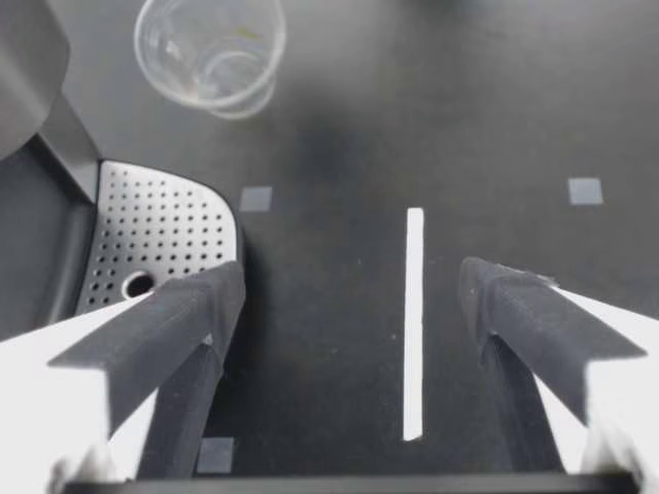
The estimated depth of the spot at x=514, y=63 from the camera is 47.5 cm.
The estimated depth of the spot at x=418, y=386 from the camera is 36.9 cm.
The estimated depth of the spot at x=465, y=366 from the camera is 37.1 cm.
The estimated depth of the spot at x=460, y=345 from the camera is 37.8 cm.
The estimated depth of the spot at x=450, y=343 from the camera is 37.9 cm.
